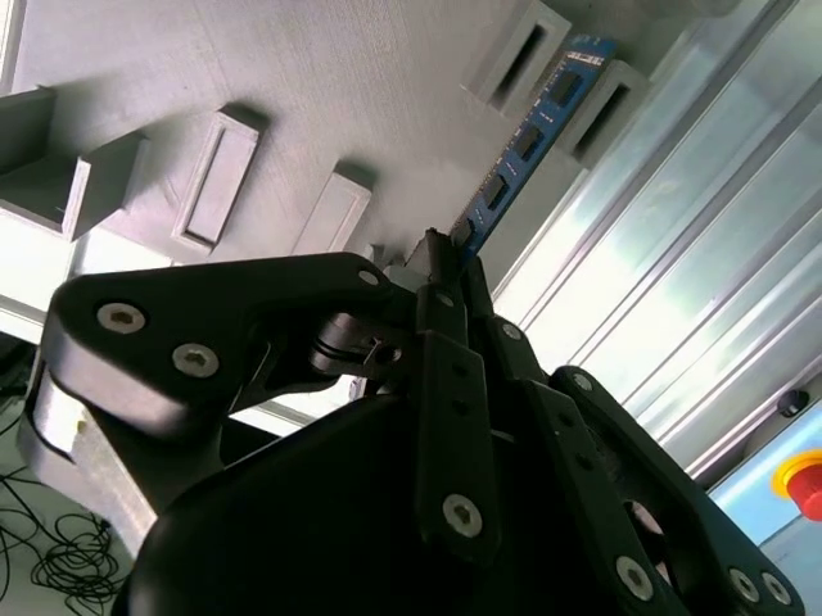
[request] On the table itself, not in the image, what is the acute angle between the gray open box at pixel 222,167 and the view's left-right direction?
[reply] about 60°
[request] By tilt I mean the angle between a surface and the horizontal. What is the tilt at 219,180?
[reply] about 3°
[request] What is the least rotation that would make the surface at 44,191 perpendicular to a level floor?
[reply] about 4°
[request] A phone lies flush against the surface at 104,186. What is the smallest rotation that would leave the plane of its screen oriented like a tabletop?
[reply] about 88°
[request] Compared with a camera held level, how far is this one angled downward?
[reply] about 59°
